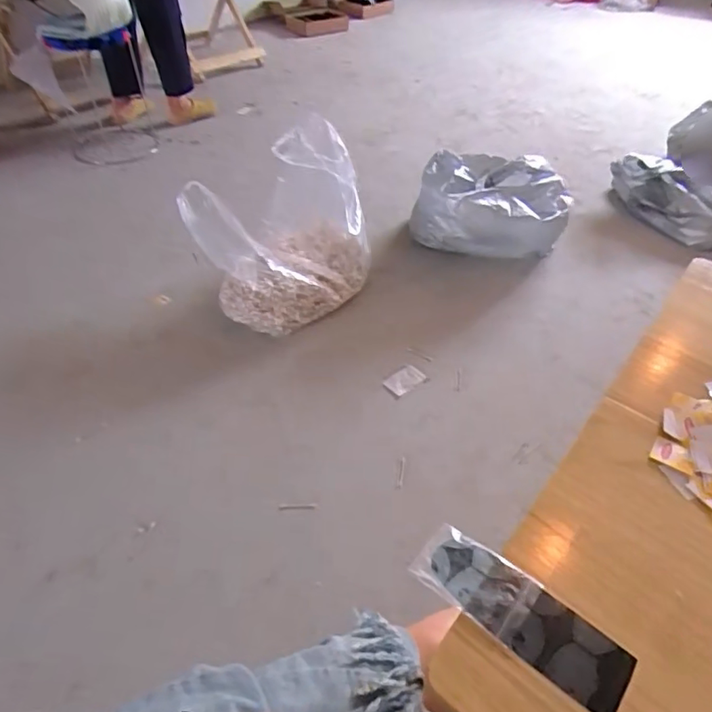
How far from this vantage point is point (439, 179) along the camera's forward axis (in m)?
1.451

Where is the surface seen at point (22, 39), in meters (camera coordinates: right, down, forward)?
(-1.143, -1.085, 1.832)

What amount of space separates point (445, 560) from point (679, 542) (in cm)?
22.1

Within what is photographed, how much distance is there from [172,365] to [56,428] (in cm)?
29.1

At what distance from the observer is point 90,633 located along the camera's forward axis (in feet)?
2.993

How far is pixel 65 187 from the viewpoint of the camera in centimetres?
185.9

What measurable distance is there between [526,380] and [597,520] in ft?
2.529

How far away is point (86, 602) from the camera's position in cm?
95.1

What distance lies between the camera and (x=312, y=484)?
109.5 centimetres

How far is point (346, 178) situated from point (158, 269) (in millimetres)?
615

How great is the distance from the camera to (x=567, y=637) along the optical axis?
0.440 metres

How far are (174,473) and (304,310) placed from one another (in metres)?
0.535

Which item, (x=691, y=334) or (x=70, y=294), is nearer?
(x=691, y=334)

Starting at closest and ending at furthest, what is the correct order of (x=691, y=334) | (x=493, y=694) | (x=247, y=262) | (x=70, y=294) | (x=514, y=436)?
(x=493, y=694) < (x=691, y=334) < (x=514, y=436) < (x=247, y=262) < (x=70, y=294)

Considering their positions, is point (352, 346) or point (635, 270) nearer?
point (352, 346)

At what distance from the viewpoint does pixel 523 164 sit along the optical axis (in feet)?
4.985

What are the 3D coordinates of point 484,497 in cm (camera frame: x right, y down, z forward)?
(25.3, 27.7, 104.9)

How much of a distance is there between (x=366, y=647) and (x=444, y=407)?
2.520 ft

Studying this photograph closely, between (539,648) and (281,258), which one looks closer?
(539,648)

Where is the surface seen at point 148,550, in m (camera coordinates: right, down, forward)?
(-0.392, 0.368, 1.010)

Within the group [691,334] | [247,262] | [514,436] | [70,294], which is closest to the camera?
[691,334]

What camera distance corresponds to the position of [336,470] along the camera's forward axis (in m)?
1.118

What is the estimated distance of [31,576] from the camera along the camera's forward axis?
0.983 metres
